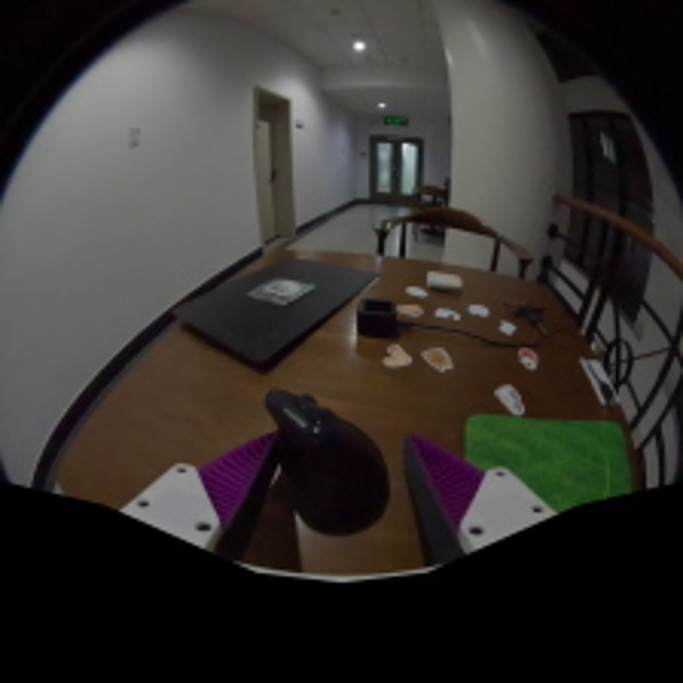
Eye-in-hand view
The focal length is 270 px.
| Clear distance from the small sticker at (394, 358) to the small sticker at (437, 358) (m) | 0.017 |
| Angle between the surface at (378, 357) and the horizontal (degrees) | 0 |
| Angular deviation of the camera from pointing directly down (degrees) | 54 |
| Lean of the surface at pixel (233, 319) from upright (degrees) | 90 |
